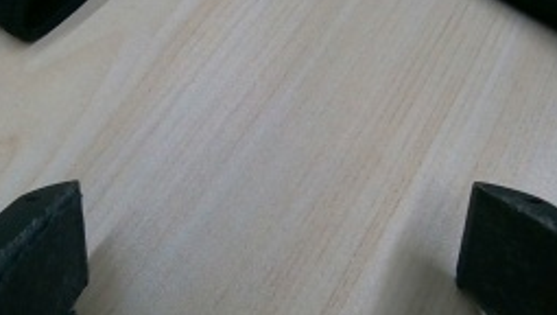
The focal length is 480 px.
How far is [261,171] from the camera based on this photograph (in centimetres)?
11.7

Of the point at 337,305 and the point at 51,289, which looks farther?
the point at 337,305

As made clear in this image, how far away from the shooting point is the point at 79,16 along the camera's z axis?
0.450 ft

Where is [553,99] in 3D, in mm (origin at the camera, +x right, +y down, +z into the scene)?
(74, -15, 137)

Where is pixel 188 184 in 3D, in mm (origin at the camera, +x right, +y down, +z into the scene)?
(-22, 7, 113)

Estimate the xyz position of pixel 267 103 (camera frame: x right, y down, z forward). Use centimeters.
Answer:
(-0.3, -1.4, 12.7)

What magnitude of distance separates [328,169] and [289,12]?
0.177ft

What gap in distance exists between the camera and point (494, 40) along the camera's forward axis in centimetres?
14.6

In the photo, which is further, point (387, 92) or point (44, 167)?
point (387, 92)

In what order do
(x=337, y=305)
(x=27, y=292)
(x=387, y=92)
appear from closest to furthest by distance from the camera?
(x=27, y=292) < (x=337, y=305) < (x=387, y=92)

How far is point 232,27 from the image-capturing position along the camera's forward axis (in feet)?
0.459

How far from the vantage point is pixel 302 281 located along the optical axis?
0.105m

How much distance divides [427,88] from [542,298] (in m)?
0.073

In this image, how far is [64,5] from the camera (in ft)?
0.441

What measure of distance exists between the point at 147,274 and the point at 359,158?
0.192ft

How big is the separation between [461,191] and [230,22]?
7.9cm

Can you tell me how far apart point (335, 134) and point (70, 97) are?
2.78 inches

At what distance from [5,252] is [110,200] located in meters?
0.046

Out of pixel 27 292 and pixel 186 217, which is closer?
pixel 27 292

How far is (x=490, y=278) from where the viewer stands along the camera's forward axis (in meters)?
0.086

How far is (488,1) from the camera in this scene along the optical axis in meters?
0.155

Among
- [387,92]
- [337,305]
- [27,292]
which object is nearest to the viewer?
[27,292]

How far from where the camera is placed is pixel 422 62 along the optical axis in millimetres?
139
